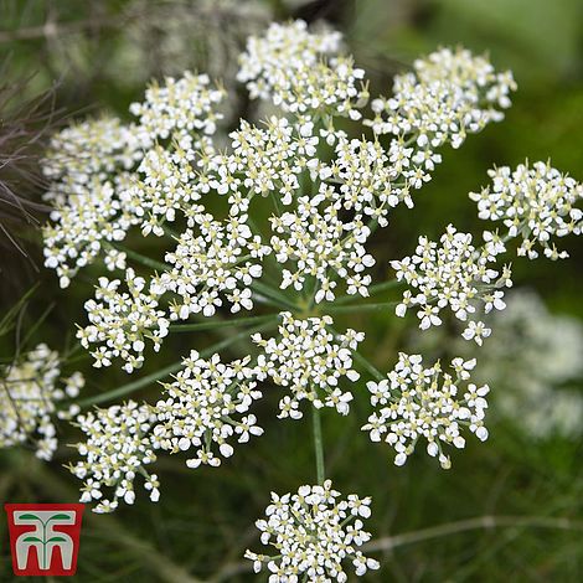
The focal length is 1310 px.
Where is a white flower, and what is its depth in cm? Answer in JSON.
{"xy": [443, 101], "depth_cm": 23.5}
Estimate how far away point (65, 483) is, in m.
0.273
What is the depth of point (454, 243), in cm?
20.9
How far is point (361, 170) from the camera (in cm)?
21.2
